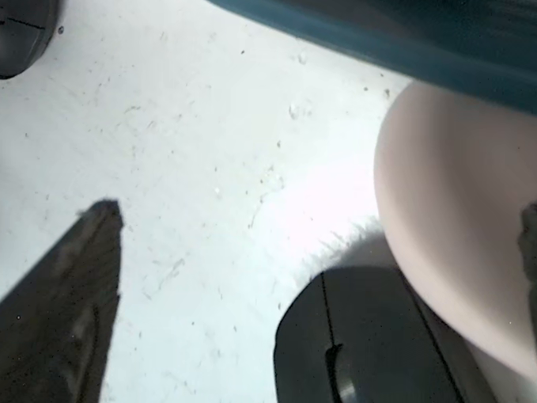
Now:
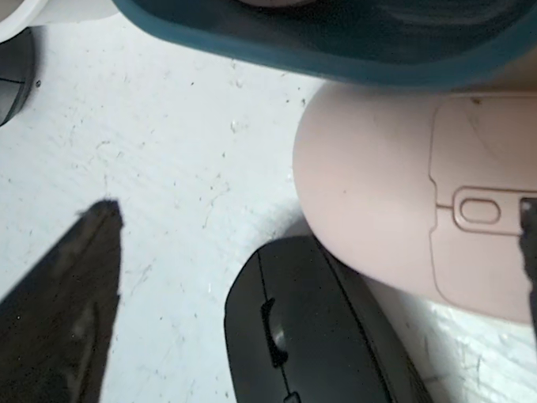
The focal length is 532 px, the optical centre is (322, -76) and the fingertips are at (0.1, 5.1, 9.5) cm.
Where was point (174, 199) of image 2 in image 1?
[215, 187]
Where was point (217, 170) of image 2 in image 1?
[270, 161]
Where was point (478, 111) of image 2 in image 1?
out of view
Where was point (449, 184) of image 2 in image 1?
out of view
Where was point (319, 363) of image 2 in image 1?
out of view
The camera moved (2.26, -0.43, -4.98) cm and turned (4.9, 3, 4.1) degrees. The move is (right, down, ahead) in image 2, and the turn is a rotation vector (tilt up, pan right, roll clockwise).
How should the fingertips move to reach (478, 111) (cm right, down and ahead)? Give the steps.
Match in image 1: out of view, so can't triangulate
Depth by eye ≈ 15.1 cm
Right of the camera ≈ 4.4 cm
Down from the camera ≈ 4.9 cm
From the fingertips = (right, down, depth) − fingertips = (4.4, 4.9, 15.1) − (0.1, 5.1, 9.5) = (4.3, -0.2, 5.6) cm
Between the fingers? no
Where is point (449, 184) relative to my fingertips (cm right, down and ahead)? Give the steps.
Match in image 1: out of view, so can't triangulate
Depth by eye ≈ 14.5 cm
Right of the camera ≈ 3.5 cm
Down from the camera ≈ 6.6 cm
From the fingertips = (right, down, depth) − fingertips = (3.5, 6.6, 14.5) − (0.1, 5.1, 9.5) = (3.4, 1.5, 5.0) cm
Between the fingers? no
